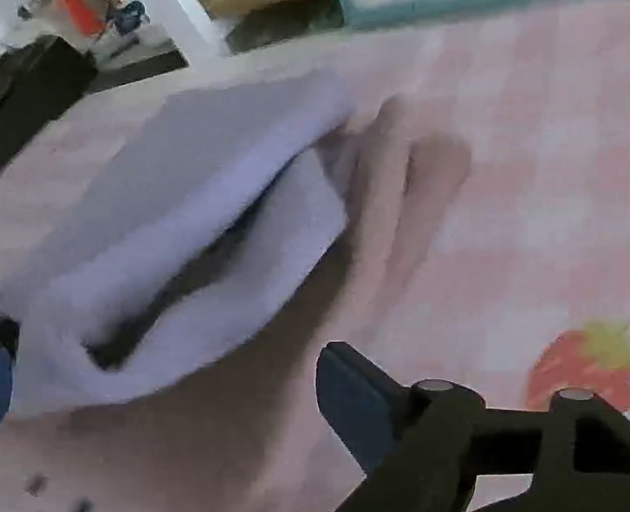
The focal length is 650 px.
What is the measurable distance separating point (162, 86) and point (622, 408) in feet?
1.565

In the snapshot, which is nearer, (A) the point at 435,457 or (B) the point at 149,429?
(A) the point at 435,457

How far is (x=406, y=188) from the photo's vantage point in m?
0.286

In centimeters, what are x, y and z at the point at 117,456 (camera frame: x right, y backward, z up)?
(-7.4, -23.6, -7.9)

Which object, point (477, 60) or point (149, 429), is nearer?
point (149, 429)

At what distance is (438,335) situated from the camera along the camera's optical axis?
22.2 centimetres

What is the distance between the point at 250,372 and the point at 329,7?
37.7 centimetres

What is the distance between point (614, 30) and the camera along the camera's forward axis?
29.7cm

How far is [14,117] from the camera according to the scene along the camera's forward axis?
24.96 inches

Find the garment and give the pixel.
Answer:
(181, 211)

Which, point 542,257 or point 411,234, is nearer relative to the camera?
point 542,257

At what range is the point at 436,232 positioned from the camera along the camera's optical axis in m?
0.260

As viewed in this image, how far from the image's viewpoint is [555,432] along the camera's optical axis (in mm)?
85

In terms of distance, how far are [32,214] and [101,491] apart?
0.297m

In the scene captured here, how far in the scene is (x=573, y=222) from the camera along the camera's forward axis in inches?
9.04

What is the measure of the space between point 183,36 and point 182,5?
0.100ft

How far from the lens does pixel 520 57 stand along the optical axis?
0.322 m

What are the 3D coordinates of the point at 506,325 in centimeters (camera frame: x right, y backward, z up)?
(6.5, -21.2, -2.4)
